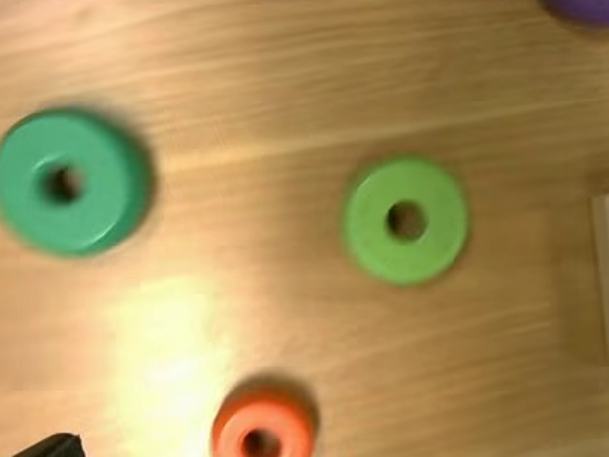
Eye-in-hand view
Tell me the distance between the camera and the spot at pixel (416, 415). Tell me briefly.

Somewhere near 26.0 cm.

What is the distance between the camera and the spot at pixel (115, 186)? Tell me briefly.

Looks like 23.3 cm.

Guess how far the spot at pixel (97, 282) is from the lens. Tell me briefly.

Close to 25.5 cm.

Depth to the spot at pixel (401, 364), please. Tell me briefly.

Approximately 25.8 cm.

